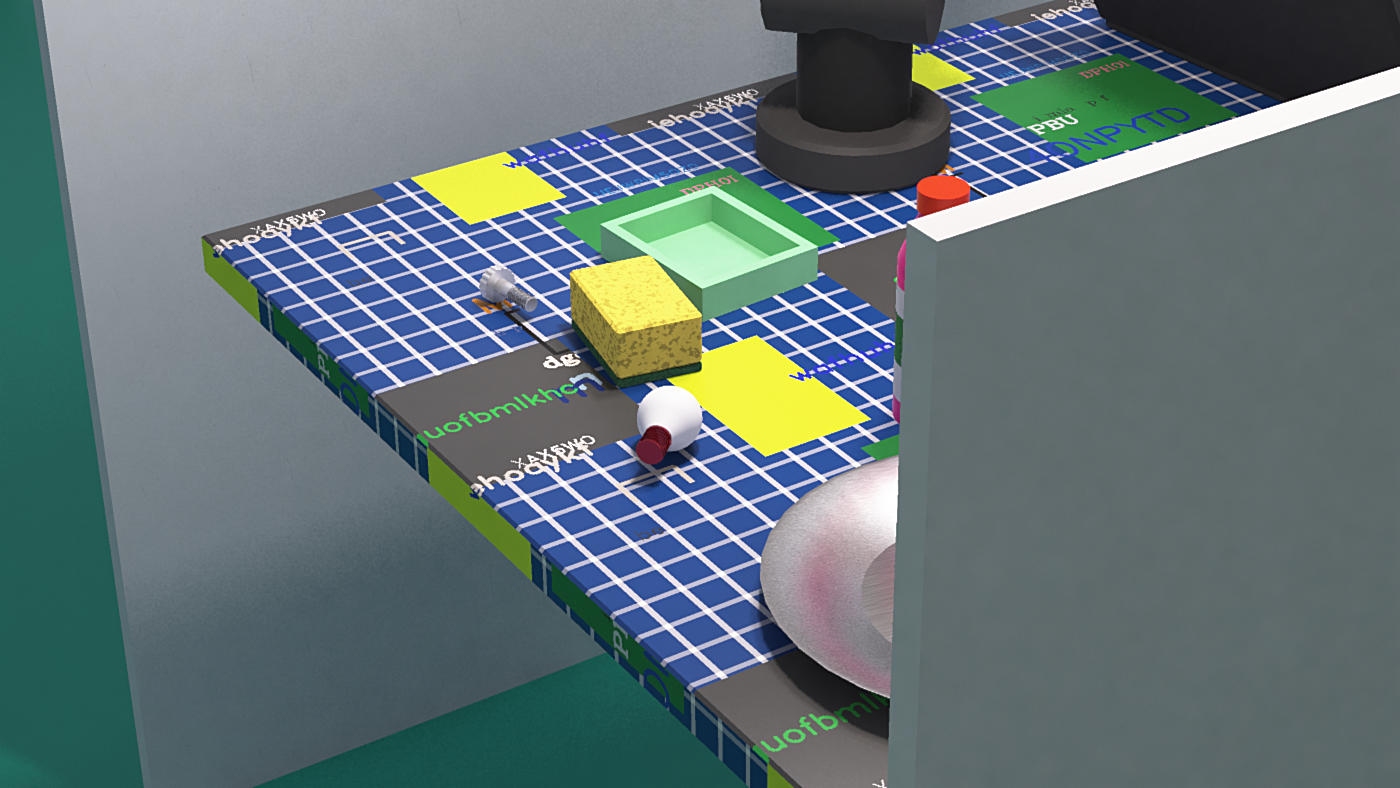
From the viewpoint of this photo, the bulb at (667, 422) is 1.57 meters away.
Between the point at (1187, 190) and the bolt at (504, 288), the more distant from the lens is the bolt at (504, 288).
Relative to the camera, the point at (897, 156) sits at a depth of 1.87 meters.
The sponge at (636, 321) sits 1.65 meters from the camera.
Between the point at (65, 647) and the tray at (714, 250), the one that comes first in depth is the tray at (714, 250).
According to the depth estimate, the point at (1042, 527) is 1.18 meters from the camera.
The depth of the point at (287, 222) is 1.85 meters.
